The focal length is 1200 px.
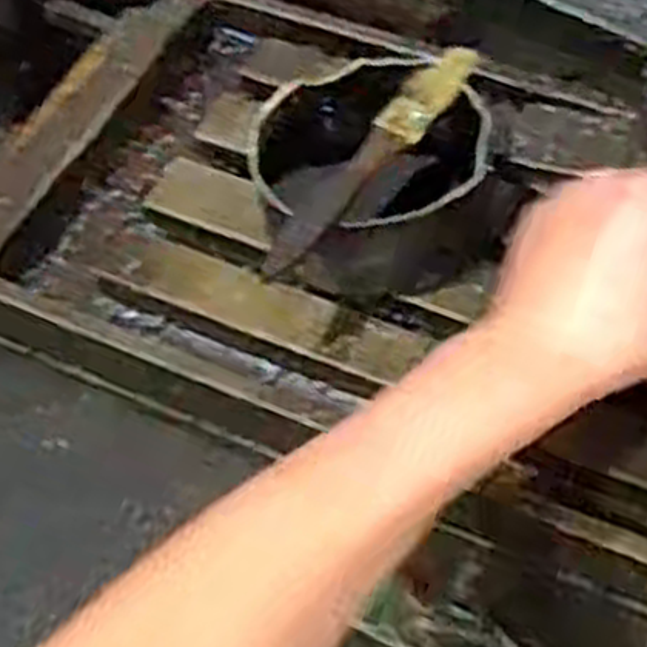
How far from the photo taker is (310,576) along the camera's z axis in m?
0.38

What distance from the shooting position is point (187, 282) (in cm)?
60.0

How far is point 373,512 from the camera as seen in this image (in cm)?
39.2

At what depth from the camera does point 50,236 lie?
623 millimetres

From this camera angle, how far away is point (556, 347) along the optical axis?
0.42 m

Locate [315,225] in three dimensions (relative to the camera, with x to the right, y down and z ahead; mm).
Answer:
(-4, -43, 519)

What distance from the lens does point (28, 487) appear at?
63.46 inches

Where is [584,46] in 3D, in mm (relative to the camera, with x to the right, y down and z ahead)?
(148, -156, 660)

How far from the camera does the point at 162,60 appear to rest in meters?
0.68

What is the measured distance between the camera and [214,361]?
1.939 feet

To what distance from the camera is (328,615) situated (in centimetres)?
39.0

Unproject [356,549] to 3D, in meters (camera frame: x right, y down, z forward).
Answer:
(0.011, 0.069, 0.390)
